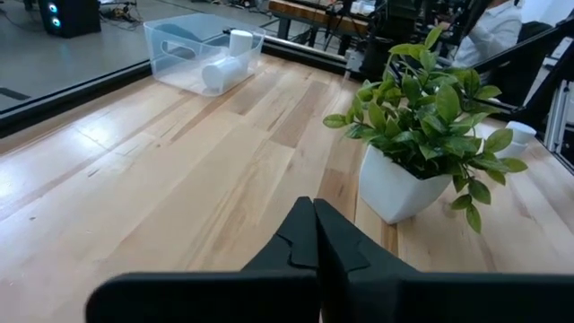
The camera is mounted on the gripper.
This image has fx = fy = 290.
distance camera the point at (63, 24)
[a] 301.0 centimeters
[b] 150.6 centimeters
a
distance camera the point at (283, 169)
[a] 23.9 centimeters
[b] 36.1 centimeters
b
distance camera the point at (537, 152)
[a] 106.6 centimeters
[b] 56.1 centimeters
b
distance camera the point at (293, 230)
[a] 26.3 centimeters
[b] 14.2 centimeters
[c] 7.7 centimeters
c
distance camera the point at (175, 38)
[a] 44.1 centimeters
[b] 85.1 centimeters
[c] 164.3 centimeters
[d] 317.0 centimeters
a
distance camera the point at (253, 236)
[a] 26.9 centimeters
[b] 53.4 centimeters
a
